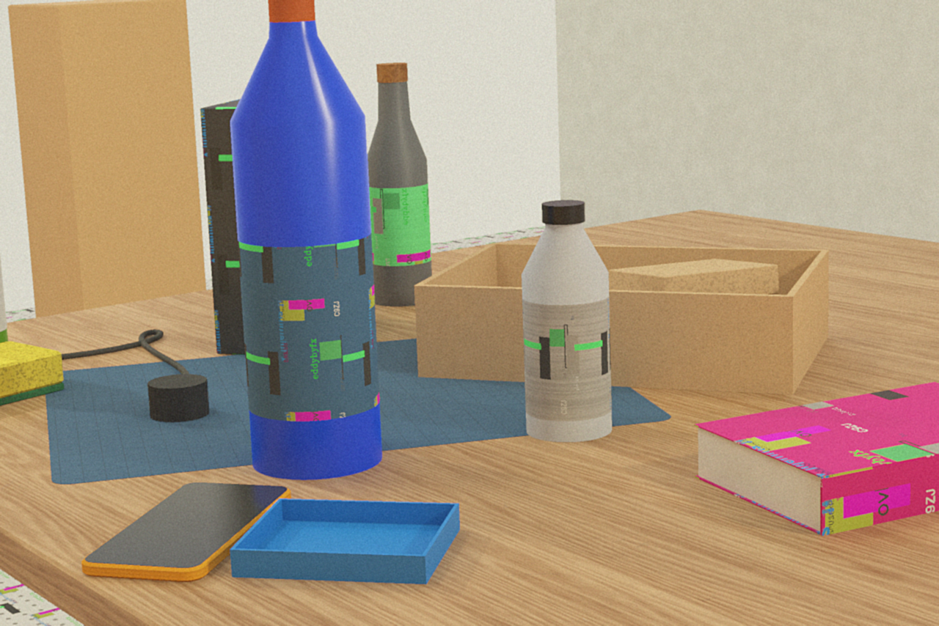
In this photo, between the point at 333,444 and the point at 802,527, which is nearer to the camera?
the point at 802,527

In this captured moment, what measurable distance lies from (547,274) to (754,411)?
0.199 m

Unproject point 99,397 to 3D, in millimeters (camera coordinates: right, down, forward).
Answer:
(-292, 67, 1382)

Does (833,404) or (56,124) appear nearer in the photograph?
(833,404)

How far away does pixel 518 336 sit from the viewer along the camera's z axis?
137.5cm

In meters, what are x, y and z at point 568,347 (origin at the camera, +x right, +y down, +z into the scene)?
(0.067, 0.023, 1.197)

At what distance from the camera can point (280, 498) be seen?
1058 mm

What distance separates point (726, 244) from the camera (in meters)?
1.961

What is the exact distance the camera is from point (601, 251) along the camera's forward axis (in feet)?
5.059

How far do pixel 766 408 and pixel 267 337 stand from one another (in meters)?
0.380

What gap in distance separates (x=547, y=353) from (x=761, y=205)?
4.850 meters

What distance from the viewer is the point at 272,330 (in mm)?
1131

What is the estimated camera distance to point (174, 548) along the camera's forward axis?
39.38 inches

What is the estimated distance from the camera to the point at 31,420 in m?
1.323

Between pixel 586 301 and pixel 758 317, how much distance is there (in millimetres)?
180

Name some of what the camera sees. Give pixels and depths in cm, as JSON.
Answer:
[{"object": "cap", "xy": [178, 398], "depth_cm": 129.7}, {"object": "tray", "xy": [347, 541], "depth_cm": 101.7}]

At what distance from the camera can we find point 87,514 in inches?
43.10

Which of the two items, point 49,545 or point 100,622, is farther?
point 49,545
